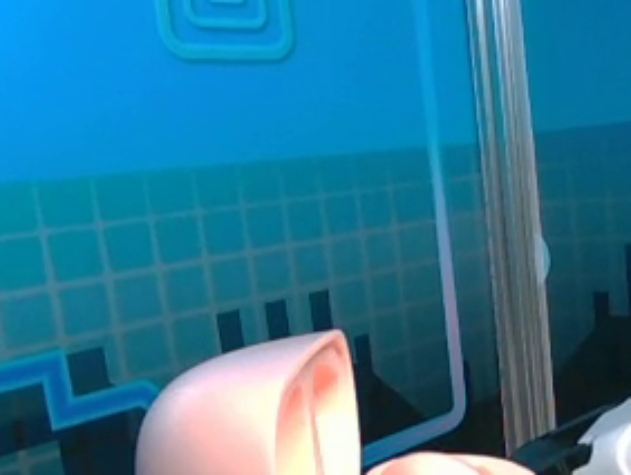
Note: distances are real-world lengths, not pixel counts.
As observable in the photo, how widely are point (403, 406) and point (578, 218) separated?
0.237 m

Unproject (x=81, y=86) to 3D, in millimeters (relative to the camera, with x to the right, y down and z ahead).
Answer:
(-148, -96, 598)

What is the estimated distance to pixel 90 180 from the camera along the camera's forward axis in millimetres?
598

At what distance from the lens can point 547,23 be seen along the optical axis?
2.587 ft

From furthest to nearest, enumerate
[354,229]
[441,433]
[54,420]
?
[441,433] > [354,229] > [54,420]

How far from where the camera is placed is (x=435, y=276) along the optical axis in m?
0.790

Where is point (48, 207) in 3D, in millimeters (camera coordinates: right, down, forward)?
(-166, -18, 581)

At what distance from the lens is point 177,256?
0.633 metres

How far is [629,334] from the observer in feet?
2.493

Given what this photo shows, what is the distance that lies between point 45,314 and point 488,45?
46.3 cm

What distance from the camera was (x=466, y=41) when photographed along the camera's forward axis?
0.821 m

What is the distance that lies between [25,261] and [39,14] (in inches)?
6.05

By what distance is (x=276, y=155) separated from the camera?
0.689 metres

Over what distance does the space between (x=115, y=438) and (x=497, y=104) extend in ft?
1.485

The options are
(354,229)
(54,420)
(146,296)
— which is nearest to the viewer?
(54,420)

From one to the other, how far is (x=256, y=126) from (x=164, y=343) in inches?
6.98

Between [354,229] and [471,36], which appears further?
[471,36]

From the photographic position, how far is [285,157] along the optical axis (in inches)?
27.30

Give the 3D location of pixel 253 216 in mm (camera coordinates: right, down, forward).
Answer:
(-44, -15, 674)

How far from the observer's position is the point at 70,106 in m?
0.592

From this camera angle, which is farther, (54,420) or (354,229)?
(354,229)

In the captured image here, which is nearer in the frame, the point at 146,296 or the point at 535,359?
the point at 146,296
